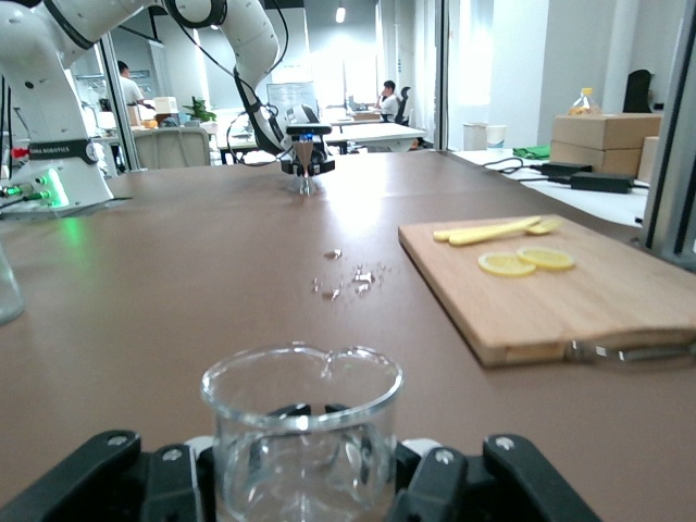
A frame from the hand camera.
the surface at (321, 337) depth (from camera):
36.0cm
the surface at (170, 176) depth value:
136.3cm
depth at the surface at (244, 261):
55.2cm
